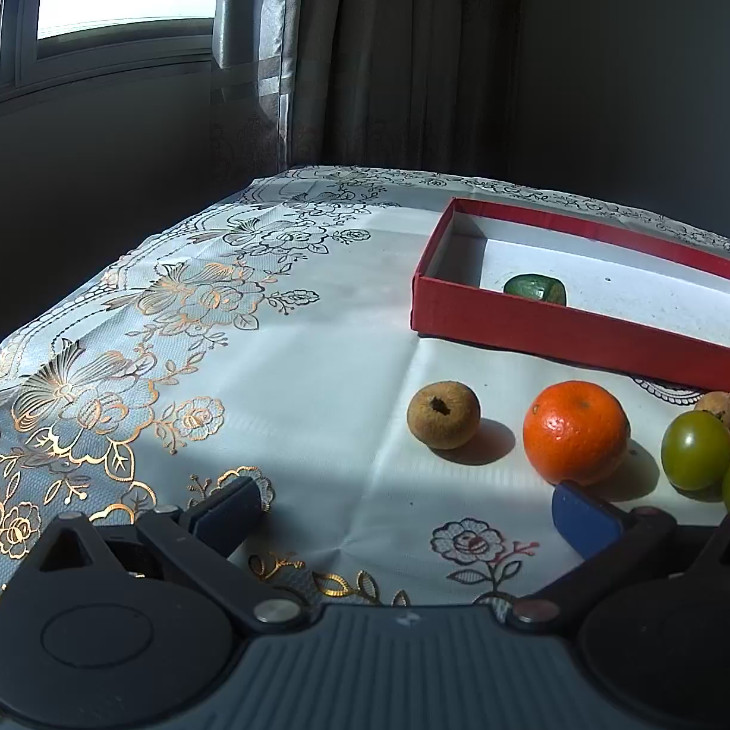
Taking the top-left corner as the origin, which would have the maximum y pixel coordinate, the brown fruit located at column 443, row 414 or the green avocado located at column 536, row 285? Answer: the brown fruit
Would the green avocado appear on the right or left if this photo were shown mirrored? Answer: left
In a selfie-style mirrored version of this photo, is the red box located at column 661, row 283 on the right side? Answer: no
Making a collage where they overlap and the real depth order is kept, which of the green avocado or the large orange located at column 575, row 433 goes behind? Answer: the green avocado
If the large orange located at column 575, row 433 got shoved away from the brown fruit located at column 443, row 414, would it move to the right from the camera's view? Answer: yes
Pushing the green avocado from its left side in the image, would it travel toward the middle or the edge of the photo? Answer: the edge
